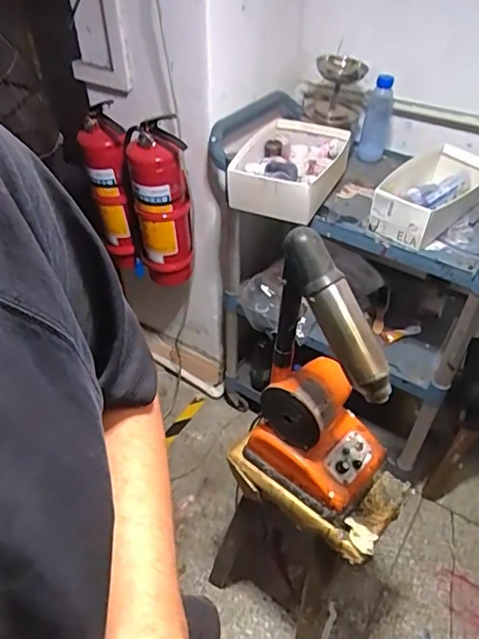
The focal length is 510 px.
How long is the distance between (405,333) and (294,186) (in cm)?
56.2

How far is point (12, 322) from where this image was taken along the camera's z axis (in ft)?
0.737

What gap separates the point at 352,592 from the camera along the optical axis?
4.360 ft

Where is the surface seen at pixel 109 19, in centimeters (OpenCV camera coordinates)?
(-29.2, -67.3, 113.8)

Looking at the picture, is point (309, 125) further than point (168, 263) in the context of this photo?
No

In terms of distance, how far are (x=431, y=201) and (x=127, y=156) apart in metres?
0.714

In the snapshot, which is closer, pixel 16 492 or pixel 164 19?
pixel 16 492

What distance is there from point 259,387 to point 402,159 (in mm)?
786

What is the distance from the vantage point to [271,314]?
1352 mm

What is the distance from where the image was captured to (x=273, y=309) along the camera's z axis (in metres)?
1.343

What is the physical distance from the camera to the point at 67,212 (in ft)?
1.052

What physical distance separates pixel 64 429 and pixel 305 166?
39.25 inches

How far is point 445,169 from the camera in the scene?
1.206 metres

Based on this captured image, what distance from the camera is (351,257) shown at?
149.5cm

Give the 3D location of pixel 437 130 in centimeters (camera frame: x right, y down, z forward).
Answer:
(55.2, -52.9, 142.0)

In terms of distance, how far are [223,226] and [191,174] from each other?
148mm

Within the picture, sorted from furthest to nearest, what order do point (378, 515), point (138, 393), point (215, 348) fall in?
1. point (215, 348)
2. point (378, 515)
3. point (138, 393)

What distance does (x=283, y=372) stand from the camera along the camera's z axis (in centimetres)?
88.9

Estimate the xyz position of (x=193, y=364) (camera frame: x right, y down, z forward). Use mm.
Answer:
(-160, 158, 1761)

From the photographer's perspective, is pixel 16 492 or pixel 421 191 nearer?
pixel 16 492

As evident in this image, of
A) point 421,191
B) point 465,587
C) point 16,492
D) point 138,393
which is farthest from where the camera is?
point 465,587

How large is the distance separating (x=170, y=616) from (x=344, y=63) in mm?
1281

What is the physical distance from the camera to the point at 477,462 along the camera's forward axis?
5.338 ft
